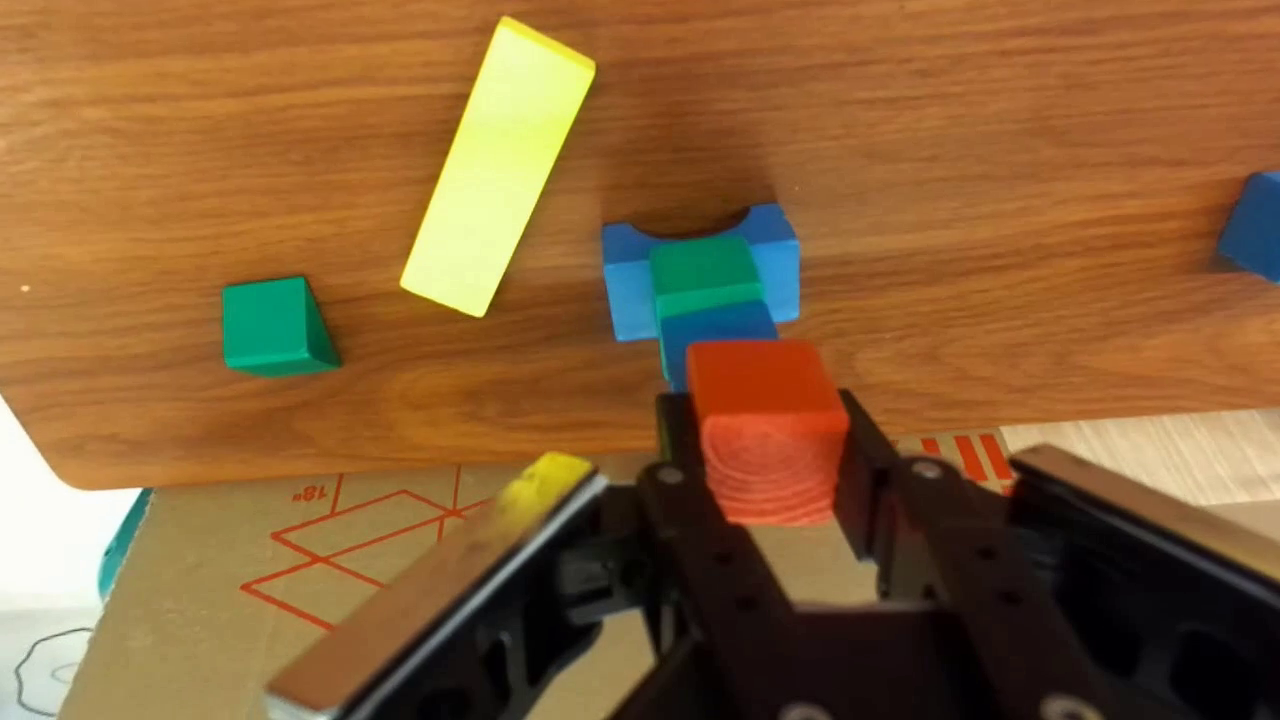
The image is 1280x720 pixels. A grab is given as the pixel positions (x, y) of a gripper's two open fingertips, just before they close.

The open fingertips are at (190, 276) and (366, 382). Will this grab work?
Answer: No

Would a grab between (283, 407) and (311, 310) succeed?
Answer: No

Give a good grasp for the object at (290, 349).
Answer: [[213, 340], [353, 324]]

